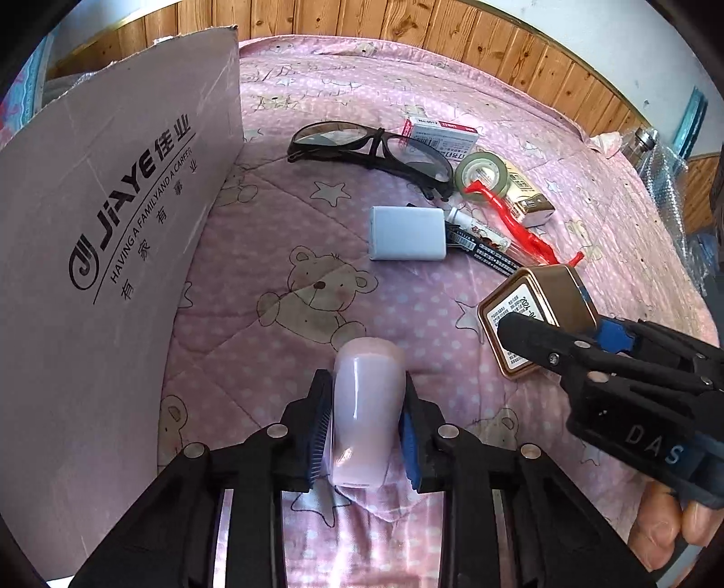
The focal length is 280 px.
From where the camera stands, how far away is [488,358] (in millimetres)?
144

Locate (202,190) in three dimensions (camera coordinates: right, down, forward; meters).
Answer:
(-0.102, -0.074, 0.145)

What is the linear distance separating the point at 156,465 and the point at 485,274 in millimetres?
222

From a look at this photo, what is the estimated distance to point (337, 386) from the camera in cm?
9.0

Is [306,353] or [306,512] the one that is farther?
[306,353]

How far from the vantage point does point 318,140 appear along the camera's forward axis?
0.199 meters

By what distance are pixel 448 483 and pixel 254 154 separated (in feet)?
0.846

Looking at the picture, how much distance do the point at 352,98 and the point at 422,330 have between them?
316mm

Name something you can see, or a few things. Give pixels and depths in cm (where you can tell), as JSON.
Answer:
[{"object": "tall matte cardboard box wall", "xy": [91, 253]}, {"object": "glossy pale-pink case", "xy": [365, 407], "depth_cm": 8.5}]

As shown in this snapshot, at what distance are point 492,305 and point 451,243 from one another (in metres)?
0.058

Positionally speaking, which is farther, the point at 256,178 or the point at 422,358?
the point at 256,178

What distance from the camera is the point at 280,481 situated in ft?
0.212

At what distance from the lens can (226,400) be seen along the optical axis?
11.4cm

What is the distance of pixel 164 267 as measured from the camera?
113mm

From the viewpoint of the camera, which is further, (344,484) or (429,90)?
(429,90)

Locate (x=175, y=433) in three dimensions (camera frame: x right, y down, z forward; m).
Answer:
(-0.089, 0.061, 0.101)

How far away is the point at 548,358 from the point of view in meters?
0.095

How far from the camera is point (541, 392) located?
0.449 feet
